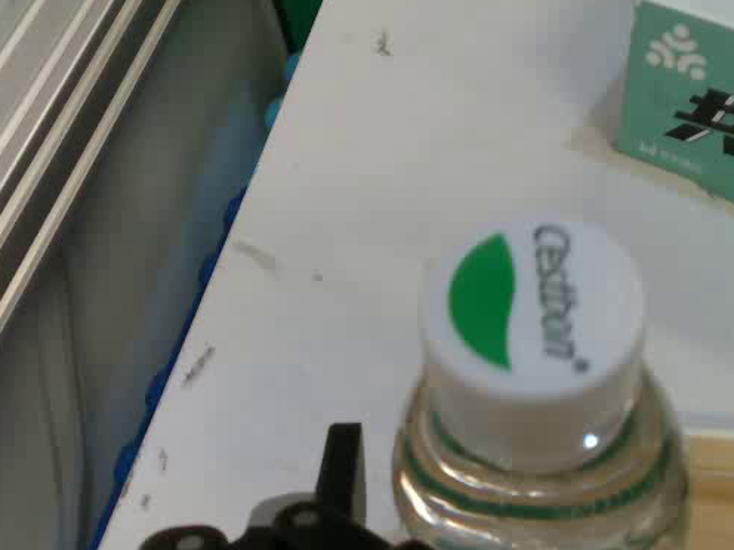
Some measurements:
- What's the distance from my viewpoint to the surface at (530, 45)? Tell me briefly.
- It's 42.0 cm away.
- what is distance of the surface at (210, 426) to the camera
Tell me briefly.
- 34.1 cm or so.
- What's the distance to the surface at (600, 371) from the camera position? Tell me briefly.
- Approximately 11.7 cm.
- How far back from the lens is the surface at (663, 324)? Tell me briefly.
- I'd estimate 32.9 cm.
